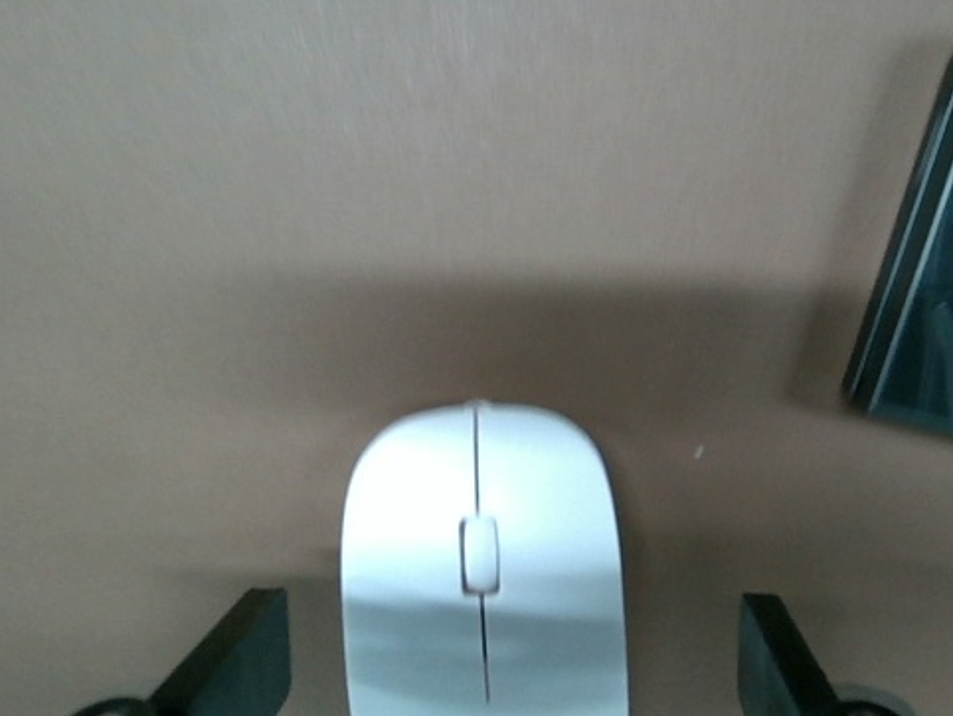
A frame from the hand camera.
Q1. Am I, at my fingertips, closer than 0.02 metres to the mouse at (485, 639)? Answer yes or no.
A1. Yes.

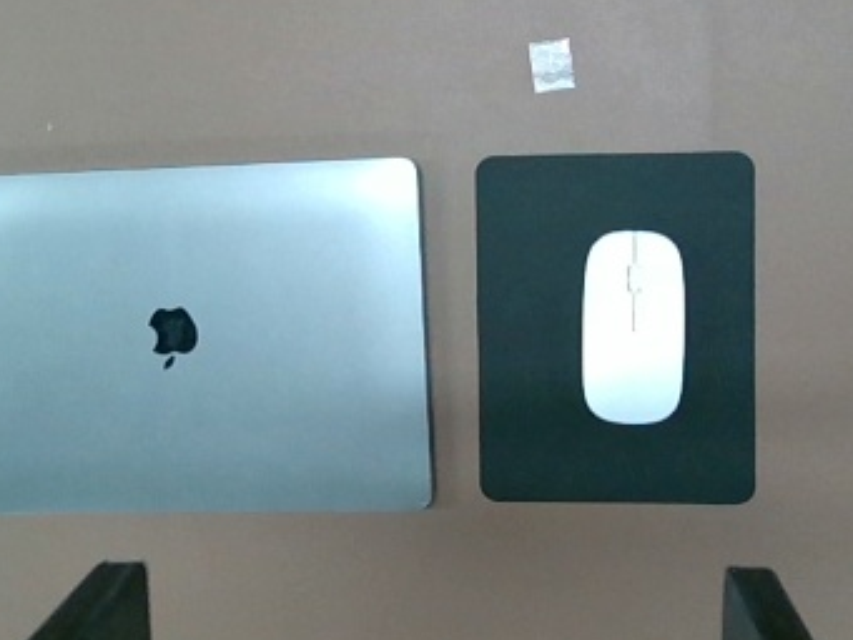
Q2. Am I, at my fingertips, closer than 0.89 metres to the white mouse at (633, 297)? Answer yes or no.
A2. Yes.

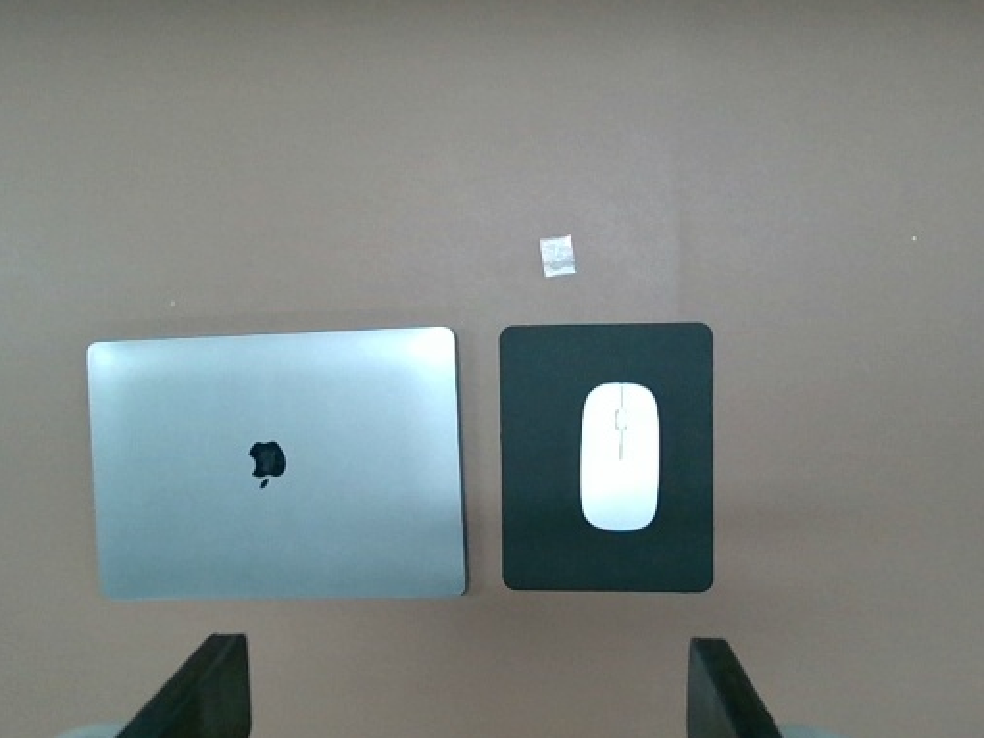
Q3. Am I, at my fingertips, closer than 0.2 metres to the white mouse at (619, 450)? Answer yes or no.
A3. No.

